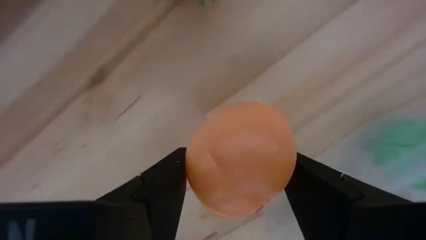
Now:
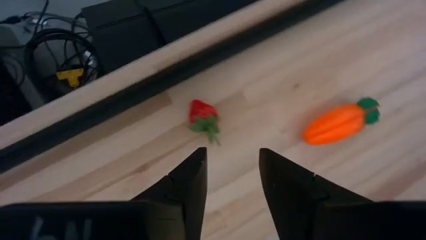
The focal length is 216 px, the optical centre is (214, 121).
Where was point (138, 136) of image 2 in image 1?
[69, 19]
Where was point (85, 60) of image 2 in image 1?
out of view
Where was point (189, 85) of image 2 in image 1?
out of view
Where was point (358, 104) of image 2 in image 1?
out of view
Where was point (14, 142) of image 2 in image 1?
out of view
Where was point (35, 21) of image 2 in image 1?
out of view
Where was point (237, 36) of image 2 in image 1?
out of view
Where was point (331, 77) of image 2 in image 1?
out of view
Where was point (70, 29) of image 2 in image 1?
out of view
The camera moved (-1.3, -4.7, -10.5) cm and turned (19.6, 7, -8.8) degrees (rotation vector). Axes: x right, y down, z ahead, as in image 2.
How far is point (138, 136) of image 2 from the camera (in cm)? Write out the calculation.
In image 1: (69, 19)
Lens distortion: small
Without the rotation = (69, 19) rotated by (-19.6, -7, 8.8) degrees = (59, 73)
Disparity in x = 59 - 138 = -79 px
Pixels from centre = 59 - 214 = -155 px
Depth = (focal length * move right - pixels from centre * move ahead) / disparity = (216 * (-1.3) - (-155) * (-10.5)) / (-79) = (-280.8 - 1627.5) / (-79) = -1908.3 / (-79) = 24.2 cm
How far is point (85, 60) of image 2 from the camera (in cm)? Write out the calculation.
In image 1: out of view, so can't triangulate
Depth by eye ≈ 89.0 cm
